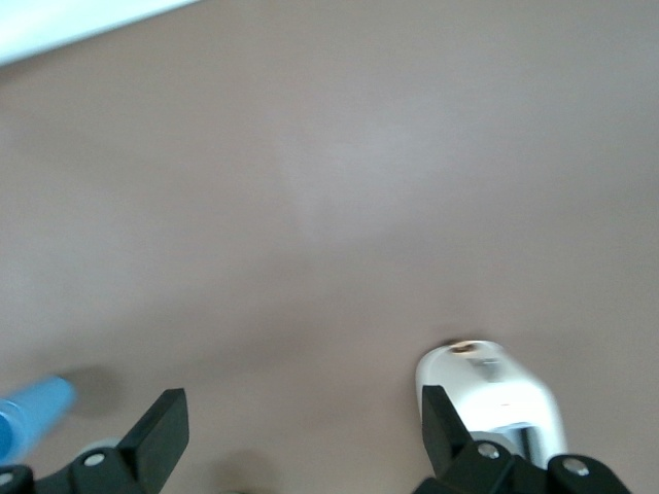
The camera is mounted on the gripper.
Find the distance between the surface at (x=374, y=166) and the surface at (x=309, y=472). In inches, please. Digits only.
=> 20.1
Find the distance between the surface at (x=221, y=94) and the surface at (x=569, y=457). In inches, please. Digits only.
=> 24.1
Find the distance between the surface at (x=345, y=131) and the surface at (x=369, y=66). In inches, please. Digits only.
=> 4.0
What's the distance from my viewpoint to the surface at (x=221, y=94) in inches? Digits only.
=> 23.3
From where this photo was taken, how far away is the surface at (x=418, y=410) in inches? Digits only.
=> 25.4
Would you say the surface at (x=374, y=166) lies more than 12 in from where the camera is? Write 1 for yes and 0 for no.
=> 1
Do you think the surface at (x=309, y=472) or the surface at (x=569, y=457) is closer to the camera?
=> surface at (x=569, y=457)
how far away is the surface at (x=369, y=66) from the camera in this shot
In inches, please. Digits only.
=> 23.2
